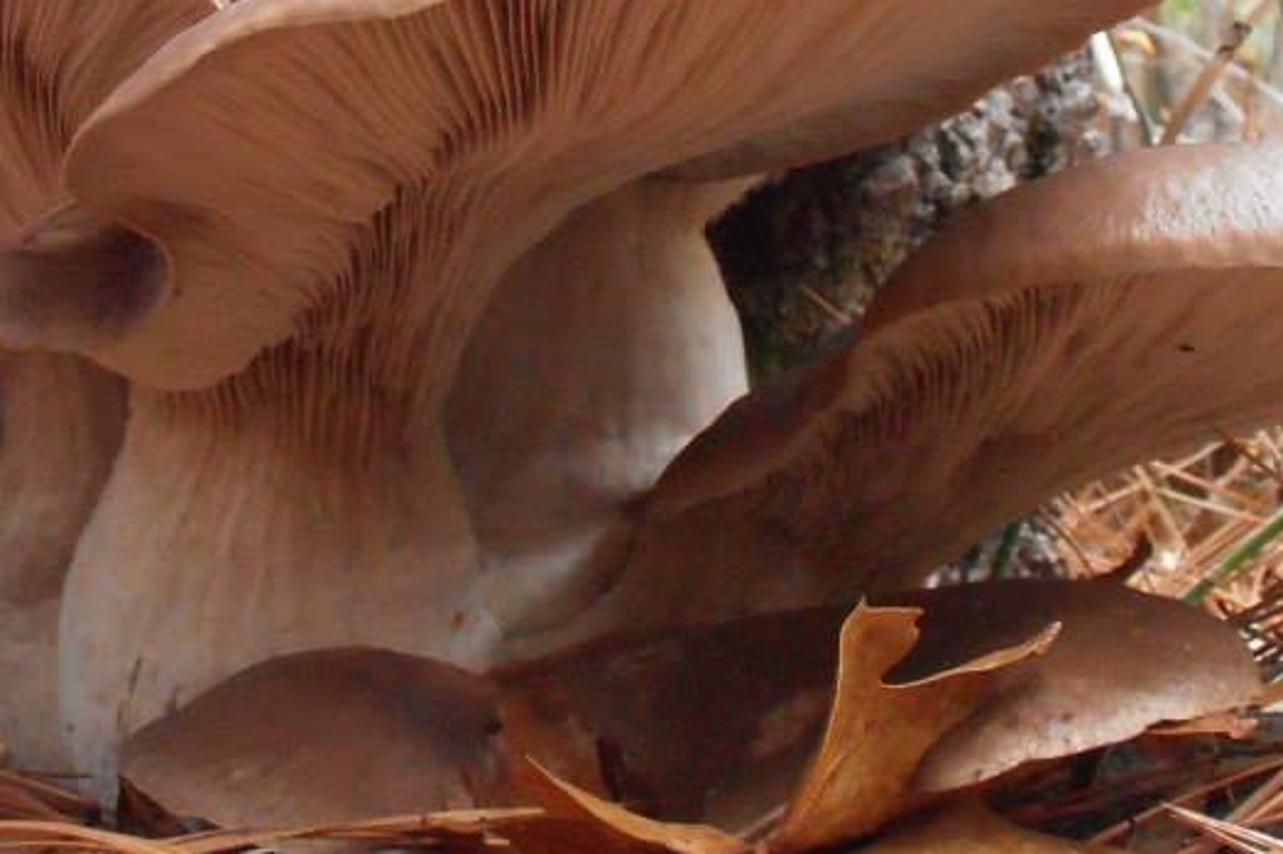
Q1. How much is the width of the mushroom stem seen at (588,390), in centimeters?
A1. 3.4 cm.

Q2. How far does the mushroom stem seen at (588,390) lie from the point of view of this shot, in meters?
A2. 0.356 m.

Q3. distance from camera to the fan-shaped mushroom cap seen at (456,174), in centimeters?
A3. 30.3 cm.

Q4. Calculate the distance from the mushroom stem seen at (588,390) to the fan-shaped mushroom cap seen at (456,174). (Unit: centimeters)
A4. 6.3 cm.

